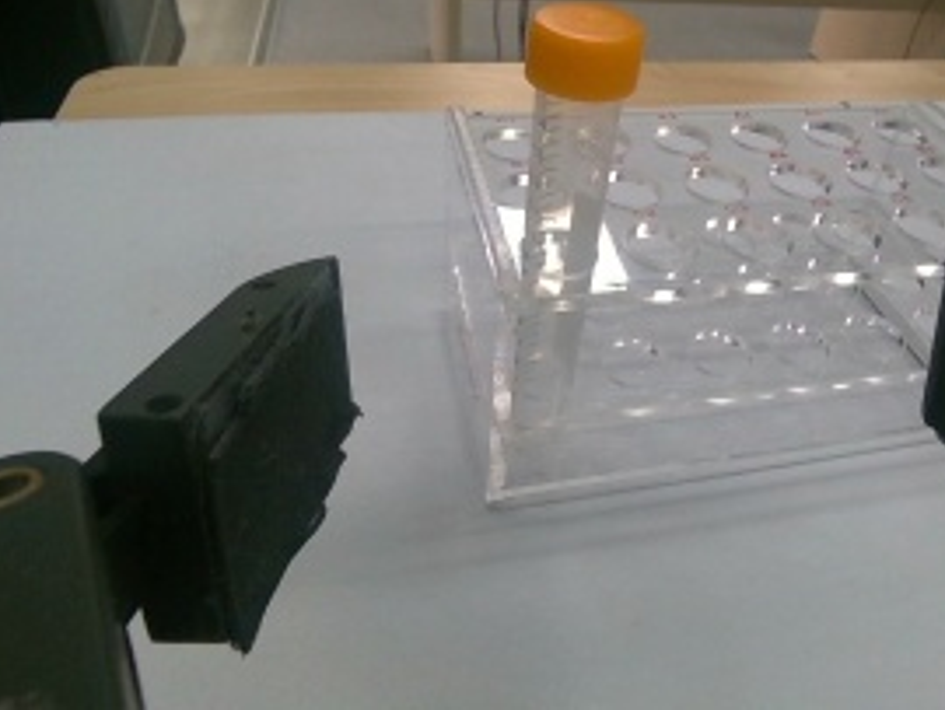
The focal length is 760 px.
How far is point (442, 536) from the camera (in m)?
0.19
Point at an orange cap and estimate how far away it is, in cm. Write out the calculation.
Position in the image: (582, 64)
Opposite edges: (530, 52), (642, 52)
Span in pixels = 642 − 530 = 112 px
Real span ≈ 2.0 cm
Depth = focal length × real span / span in pixels = 760 × 2.0 / 112 = 13.6 cm
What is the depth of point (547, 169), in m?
0.15
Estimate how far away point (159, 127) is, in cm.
32.4
